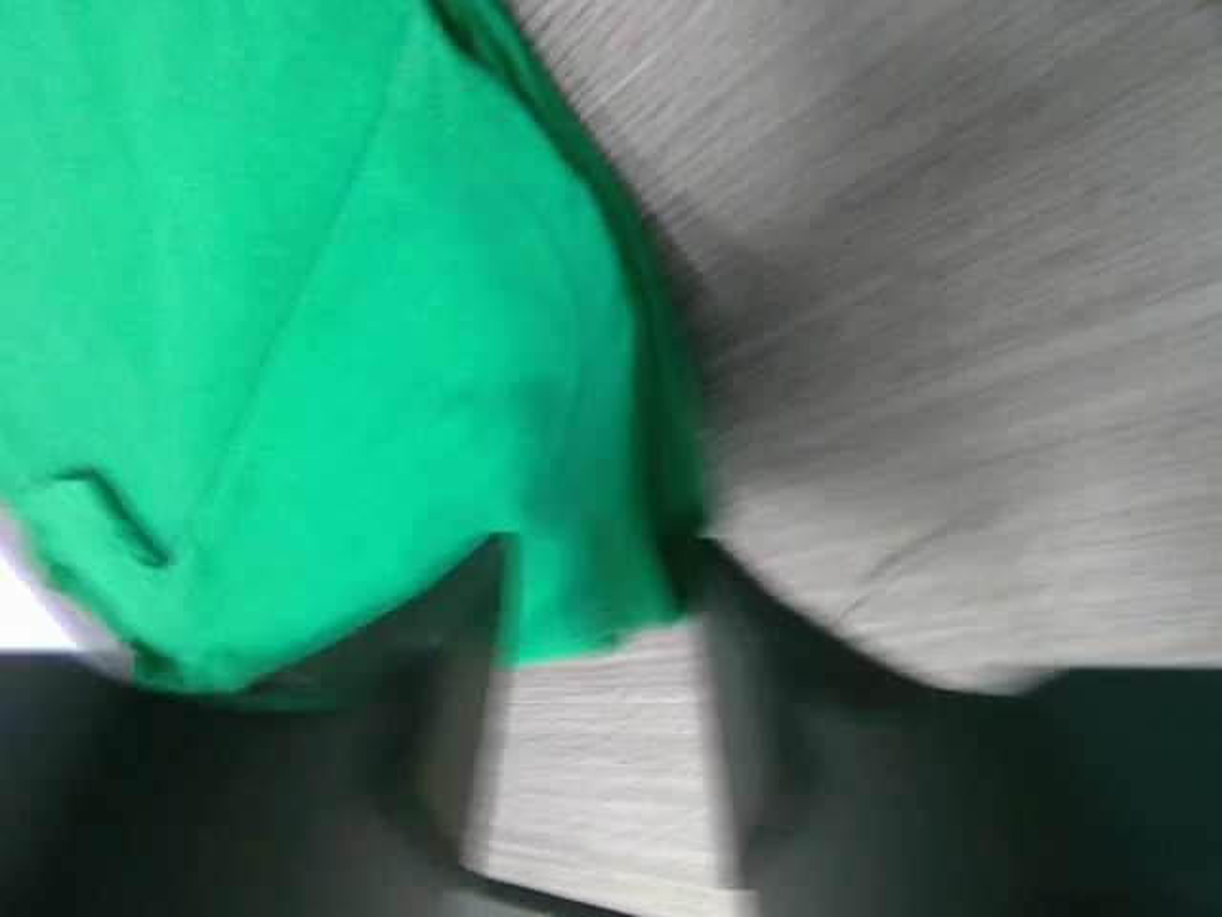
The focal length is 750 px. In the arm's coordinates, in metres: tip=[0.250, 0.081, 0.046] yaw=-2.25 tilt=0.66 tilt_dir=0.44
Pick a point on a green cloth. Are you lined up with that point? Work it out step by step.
Green cloth: at (337, 329)
Going straight down, the gripper lands at: (659, 492)
Error right in the image ~ -0.105 m
Error up in the image ~ 0.011 m
Image right, in the arm's axes = (cos(yaw), sin(yaw)) = (cos(-2.25), sin(-2.25)) = (-0.628, -0.778)
Image up, in the arm's axes = (-sin(yaw), cos(yaw)) = (0.778, -0.628)
Move = error right * image right + error up * image up = -0.105 * (-0.628, -0.778) + 0.011 * (0.778, -0.628) = (0.074, 0.075) m
Target = tip + move = (0.250, 0.081) + (0.074, 0.075) = (0.324, 0.156) m
Distance to move = sqrt(0.074**2 + 0.075**2) = 0.105 m
Lined up (within 0.02 m)? 0.105 >= 0.02, so no
